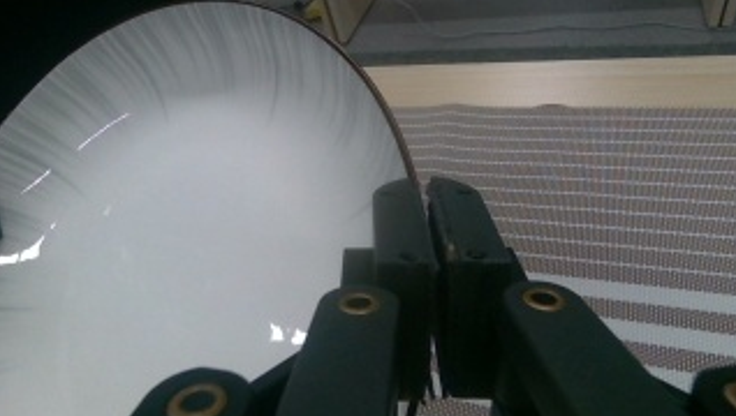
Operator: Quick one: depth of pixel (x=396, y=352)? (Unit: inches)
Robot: 2.5
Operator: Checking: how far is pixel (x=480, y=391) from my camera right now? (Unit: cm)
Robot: 7.9
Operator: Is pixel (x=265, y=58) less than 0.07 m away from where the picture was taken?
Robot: no
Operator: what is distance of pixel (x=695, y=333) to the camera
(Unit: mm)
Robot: 244
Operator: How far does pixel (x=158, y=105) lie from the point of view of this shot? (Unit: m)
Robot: 0.176
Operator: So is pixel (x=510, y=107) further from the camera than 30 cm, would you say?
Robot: yes
